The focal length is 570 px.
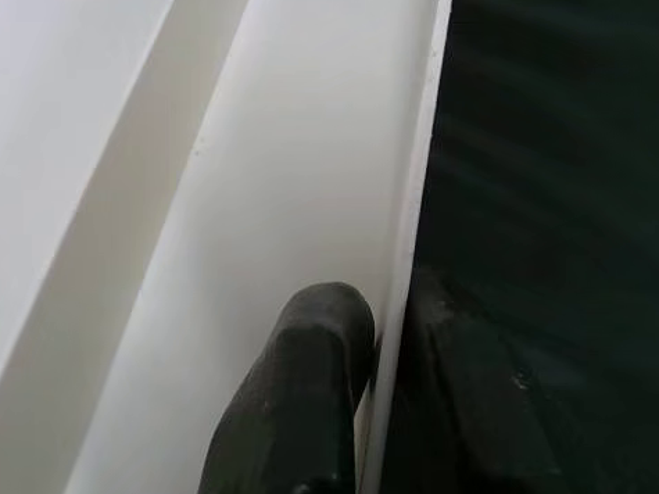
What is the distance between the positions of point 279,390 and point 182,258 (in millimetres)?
100

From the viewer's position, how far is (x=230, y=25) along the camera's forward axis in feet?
0.637

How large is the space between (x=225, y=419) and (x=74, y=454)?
9.1cm

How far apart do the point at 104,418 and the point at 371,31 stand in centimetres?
13.5

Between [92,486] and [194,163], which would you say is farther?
[194,163]

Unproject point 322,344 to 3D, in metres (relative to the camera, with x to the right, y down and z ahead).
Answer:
(-0.001, 0.012, 0.072)

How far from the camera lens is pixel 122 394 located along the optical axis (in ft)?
0.463

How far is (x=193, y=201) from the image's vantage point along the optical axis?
6.52 inches

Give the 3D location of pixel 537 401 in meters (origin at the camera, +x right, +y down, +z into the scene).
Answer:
(0.023, 0.017, 0.063)

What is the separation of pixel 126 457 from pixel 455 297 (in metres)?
0.096

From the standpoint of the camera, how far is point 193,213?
164 millimetres

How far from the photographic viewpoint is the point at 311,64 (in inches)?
7.06

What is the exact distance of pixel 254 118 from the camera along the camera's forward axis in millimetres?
175

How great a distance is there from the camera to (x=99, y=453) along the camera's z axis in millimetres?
135

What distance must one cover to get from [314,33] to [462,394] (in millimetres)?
150

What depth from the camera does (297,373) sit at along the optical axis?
67mm

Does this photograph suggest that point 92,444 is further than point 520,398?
Yes

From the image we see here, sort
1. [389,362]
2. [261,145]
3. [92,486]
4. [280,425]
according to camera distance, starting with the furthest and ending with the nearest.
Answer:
[261,145], [92,486], [389,362], [280,425]

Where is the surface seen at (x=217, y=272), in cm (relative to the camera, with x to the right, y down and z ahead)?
(-3.0, 0.7, 15.3)

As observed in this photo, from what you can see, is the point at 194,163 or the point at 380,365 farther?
the point at 194,163

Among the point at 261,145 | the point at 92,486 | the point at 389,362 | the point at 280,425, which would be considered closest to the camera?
the point at 280,425

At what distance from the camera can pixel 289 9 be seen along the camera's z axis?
0.635 feet

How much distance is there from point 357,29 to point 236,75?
1.64 inches
